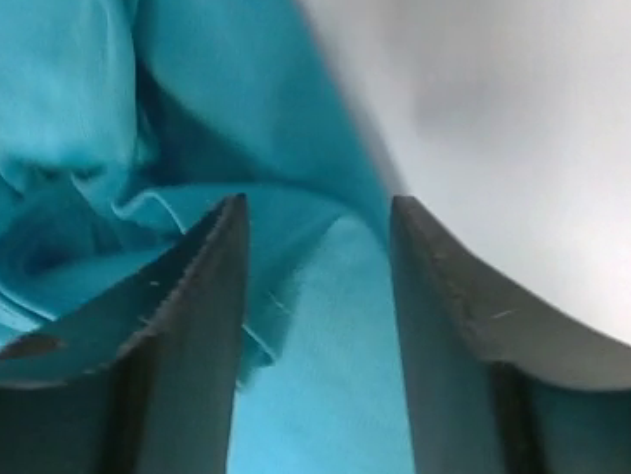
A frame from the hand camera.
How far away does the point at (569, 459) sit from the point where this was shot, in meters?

0.051 meters

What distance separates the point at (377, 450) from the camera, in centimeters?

21.6 centimeters

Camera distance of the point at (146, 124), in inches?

6.8 inches

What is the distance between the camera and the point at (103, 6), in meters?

0.141 meters

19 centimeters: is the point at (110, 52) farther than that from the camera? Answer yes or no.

no

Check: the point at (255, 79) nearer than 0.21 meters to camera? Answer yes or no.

yes

